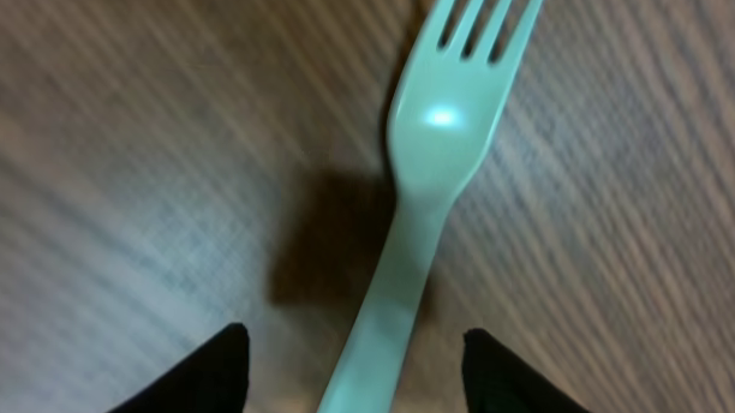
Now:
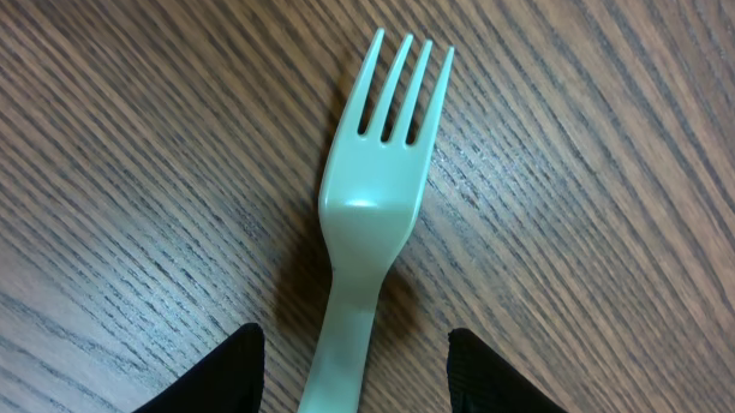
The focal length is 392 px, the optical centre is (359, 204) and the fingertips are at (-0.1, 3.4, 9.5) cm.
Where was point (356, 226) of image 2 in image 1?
[426, 145]
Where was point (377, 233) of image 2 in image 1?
[448, 154]
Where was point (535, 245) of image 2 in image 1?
[609, 189]
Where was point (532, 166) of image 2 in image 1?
[618, 101]
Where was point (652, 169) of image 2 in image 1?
out of view
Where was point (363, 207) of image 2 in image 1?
[435, 125]
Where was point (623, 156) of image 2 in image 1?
[722, 96]
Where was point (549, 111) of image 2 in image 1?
[646, 38]
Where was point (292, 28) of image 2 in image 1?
out of view
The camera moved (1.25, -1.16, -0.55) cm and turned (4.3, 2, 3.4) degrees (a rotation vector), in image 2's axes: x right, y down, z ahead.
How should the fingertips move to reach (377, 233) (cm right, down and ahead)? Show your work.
In image 1: (448, 154)
Lens distortion: small
Corrected for the turn = (448, 154) rotated by (-4.3, -2, -3.4) degrees = (431, 179)
Disparity in x = 431 - 377 = 54 px
Pixels from centre = 431 - 359 = 72 px
Depth = (focal length * move right - pixels from centre * move ahead) / disparity = (392 * 1.25 - 72 * (-0.55)) / 54 = (490 - (-39.6)) / 54 = 529.6 / 54 = 9.8 cm
Right of the camera = (x - centre x) * depth / focal length = (377 - 359) * 9.8 / 392 = 0.5 cm
Down from the camera = (y - centre y) * depth / focal length = (233 - 204) * 9.8 / 392 = 0.7 cm
From the fingertips = (right, down, depth) - fingertips = (0.5, 0.7, 9.8) - (-0.1, 3.4, 9.5) = (0.6, -2.7, 0.3) cm
Would closing now pinch that exact spot? no
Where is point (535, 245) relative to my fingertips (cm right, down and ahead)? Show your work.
In image 1: (609, 189)
Lens distortion: small
Corrected for the turn = (609, 189) rotated by (-4.3, -2, -3.4) degrees = (589, 204)
Disparity in x = 589 - 535 = 54 px
Pixels from centre = 589 - 359 = 230 px
Depth = (focal length * move right - pixels from centre * move ahead) / disparity = (392 * 1.25 - 230 * (-0.55)) / 54 = (490 - (-126.5)) / 54 = 616.5 / 54 = 11.4 cm
Right of the camera = (x - centre x) * depth / focal length = (535 - 359) * 11.4 / 392 = 5.1 cm
Down from the camera = (y - centre y) * depth / focal length = (245 - 204) * 11.4 / 392 = 1.2 cm
From the fingertips = (right, down, depth) - fingertips = (5.1, 1.2, 11.4) - (-0.1, 3.4, 9.5) = (5.2, -2.2, 1.9) cm
Would closing now pinch that exact spot? no
